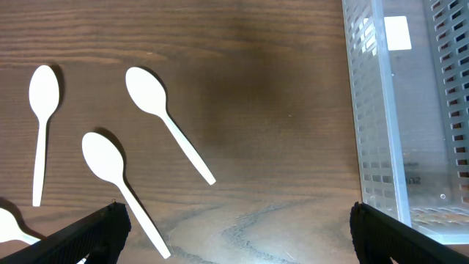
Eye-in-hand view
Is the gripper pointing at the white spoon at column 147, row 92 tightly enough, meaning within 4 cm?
no
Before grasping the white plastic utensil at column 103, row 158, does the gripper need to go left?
yes
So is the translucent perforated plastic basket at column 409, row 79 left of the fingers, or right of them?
right
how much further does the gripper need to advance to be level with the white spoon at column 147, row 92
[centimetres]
approximately 21.3 cm
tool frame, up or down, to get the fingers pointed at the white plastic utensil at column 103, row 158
down
